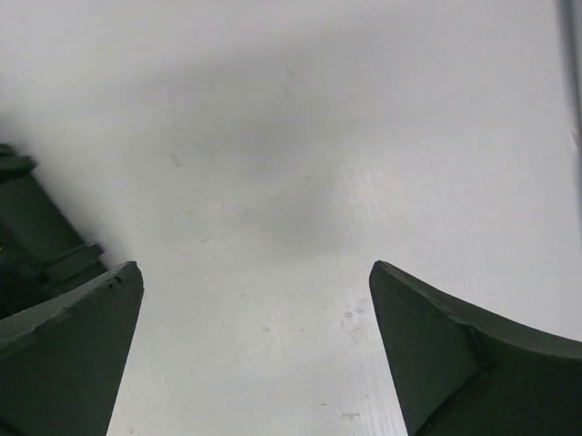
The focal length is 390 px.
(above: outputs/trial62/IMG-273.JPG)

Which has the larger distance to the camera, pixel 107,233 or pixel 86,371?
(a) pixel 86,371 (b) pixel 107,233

(b)

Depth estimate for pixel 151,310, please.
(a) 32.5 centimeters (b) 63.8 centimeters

(a)

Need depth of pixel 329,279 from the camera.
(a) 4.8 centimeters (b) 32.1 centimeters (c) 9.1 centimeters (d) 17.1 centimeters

(b)

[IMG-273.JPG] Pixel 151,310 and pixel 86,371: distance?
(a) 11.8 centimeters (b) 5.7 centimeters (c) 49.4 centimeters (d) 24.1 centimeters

(d)

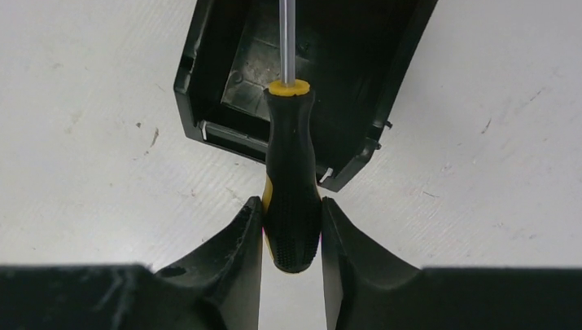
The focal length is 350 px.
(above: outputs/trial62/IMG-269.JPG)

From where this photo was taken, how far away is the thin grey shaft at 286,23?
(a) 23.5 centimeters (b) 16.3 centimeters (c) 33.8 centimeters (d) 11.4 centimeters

(d)

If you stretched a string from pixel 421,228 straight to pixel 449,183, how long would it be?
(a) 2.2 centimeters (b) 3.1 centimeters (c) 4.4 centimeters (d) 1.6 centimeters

(c)

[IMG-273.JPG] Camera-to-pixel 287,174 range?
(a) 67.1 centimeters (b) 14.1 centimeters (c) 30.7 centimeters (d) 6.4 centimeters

(c)

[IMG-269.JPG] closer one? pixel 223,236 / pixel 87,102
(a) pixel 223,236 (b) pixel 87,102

(a)

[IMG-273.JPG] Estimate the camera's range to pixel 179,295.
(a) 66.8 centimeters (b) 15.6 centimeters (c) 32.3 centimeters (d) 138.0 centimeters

(c)

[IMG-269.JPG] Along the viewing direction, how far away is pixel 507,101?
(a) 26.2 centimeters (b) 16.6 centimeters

(a)

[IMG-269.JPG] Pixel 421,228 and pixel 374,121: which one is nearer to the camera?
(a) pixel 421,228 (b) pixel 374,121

(b)

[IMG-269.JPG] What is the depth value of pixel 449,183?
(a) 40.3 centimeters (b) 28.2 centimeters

(b)

